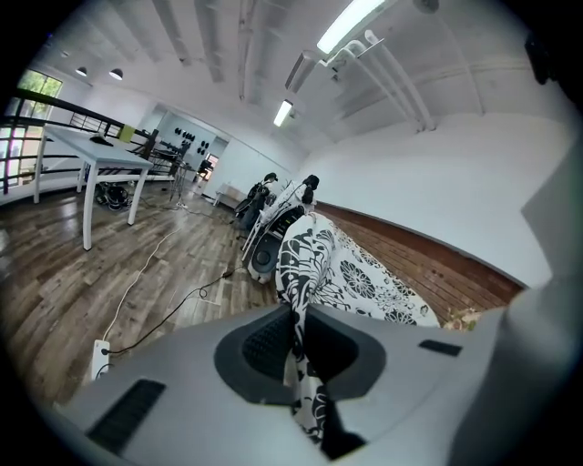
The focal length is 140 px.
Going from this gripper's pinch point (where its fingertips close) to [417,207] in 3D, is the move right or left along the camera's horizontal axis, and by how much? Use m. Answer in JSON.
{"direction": "right", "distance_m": 1.152}

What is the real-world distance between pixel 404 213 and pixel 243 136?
4750mm

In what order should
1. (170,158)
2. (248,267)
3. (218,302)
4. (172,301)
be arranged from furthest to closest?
1. (170,158)
2. (248,267)
3. (218,302)
4. (172,301)

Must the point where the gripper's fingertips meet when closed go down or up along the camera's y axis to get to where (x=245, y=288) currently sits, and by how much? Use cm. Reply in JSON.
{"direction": "down", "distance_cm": 56.3}

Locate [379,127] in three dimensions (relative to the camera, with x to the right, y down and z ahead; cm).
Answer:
(152.0, -184.3, 180.7)

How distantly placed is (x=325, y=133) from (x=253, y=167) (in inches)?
95.99

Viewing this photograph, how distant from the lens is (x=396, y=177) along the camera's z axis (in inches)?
51.00

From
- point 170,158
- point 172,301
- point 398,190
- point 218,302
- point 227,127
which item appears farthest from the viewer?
point 227,127

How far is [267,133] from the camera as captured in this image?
3.923m

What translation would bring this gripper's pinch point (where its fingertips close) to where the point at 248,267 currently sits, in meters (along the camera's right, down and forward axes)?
(-0.593, 0.397, 1.674)

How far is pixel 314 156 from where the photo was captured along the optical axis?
12.584 ft

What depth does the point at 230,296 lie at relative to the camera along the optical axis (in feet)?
3.999

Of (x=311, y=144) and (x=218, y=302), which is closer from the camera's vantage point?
(x=218, y=302)

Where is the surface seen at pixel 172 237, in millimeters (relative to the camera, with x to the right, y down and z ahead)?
(-1506, 42, 1431)

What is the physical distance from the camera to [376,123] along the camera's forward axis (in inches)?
69.45

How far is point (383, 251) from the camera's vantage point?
1287 mm

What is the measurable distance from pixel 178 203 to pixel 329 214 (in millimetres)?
3003

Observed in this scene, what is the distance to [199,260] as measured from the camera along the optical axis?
139.8cm

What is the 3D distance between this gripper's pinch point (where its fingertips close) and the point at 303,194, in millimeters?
1409

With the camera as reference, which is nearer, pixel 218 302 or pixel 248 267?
pixel 218 302

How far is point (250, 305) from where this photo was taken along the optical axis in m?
1.254

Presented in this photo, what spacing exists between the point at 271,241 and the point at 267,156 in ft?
12.506

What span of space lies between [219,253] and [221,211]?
2.255m

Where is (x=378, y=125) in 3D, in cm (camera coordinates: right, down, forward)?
(149.0, -187.3, 177.6)

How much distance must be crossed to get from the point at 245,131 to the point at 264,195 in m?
3.133

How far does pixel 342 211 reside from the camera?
6.834ft

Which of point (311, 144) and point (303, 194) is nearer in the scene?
point (303, 194)
